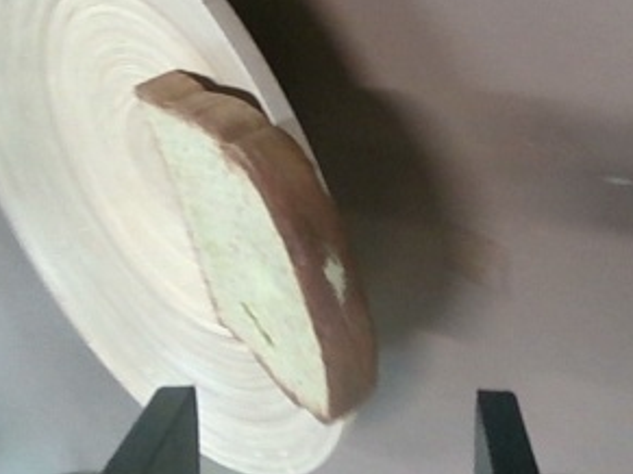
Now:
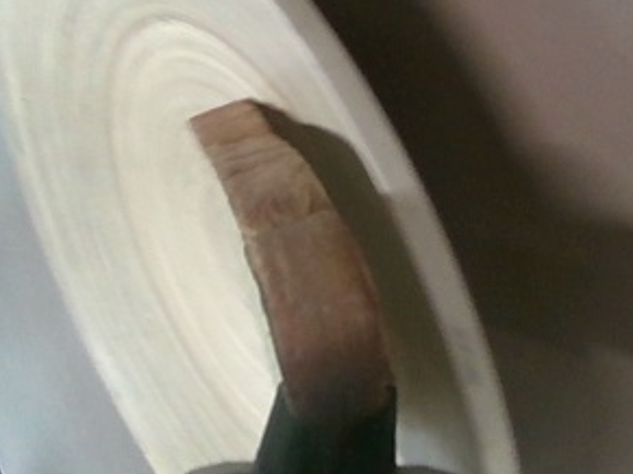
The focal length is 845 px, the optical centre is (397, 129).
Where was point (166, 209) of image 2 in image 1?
[94, 137]
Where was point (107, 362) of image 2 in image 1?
[51, 271]
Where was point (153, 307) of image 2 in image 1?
[87, 221]
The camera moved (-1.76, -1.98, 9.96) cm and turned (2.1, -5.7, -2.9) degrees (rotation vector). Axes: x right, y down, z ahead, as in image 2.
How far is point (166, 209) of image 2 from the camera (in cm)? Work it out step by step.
Match in image 1: (94, 137)
Lens distortion: small
Corrected for the turn = (94, 137) rotated by (-2.1, 5.7, 2.9) degrees = (185, 154)
Parallax in y = 154 - 209 = -55 px
Pixels from centre = 154 - 129 = 25 px
Depth = (focal length × move down - pixels from centre × move ahead) / parallax = (845 × (-1.98) - 25 × 9.96) / (-55) = (-1673.1 - 249) / (-55) = -1922.1 / (-55) = 34.9 cm
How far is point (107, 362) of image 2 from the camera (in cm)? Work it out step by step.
Match in image 1: (51, 271)
Lens distortion: small
Corrected for the turn = (51, 271) rotated by (-2.1, 5.7, 2.9) degrees = (137, 282)
Parallax in y = 282 - 362 = -80 px
Pixels from centre = 282 - 129 = 153 px
Depth = (focal length × move down - pixels from centre × move ahead) / parallax = (845 × (-1.98) - 153 × 9.96) / (-80) = (-1673.1 - 1523.88) / (-80) = -3196.98 / (-80) = 40.0 cm
